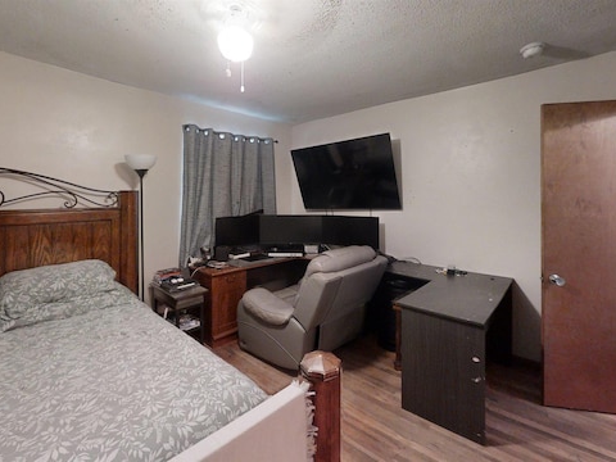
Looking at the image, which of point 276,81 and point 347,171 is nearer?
point 276,81

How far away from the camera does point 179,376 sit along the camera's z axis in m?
1.28

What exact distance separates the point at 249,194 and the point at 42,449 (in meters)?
2.98

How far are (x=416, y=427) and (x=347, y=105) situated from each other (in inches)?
115

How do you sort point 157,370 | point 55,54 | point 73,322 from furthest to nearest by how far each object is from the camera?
1. point 55,54
2. point 73,322
3. point 157,370

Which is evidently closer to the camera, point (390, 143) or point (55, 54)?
point (55, 54)

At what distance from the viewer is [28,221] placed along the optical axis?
2.18 metres

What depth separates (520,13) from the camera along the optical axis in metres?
1.72

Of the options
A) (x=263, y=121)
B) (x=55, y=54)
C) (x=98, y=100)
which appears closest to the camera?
(x=55, y=54)

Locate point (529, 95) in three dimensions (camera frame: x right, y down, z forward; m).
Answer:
(1.74, -1.07, 2.47)

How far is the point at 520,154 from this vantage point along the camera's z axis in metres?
2.52

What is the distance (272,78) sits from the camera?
8.39 ft

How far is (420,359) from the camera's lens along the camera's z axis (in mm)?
1937

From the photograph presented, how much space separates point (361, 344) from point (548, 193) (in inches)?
75.9

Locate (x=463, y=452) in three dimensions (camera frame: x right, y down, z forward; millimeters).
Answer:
(844, 1201, 1698)

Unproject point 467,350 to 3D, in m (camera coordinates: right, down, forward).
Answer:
(0.89, 0.67, 1.75)

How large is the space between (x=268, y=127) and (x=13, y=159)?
98.3 inches

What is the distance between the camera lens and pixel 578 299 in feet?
6.59

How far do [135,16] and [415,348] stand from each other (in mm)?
2510

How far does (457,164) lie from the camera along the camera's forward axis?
2849 millimetres

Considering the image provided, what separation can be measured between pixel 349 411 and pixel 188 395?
4.19ft

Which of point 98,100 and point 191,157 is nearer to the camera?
point 98,100

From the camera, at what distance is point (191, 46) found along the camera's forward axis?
78.7 inches
